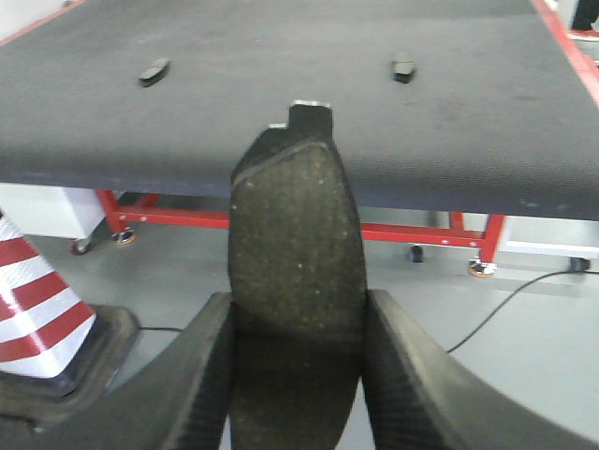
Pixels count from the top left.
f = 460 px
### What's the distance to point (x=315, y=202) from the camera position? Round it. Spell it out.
eleven centimetres

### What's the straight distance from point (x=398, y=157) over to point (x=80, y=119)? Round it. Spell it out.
fifty-three centimetres

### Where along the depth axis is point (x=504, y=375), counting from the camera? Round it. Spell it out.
one hundred thirty-three centimetres

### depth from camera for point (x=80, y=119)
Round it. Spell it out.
seventy-nine centimetres

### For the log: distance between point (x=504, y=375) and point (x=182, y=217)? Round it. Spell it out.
one hundred twenty-one centimetres

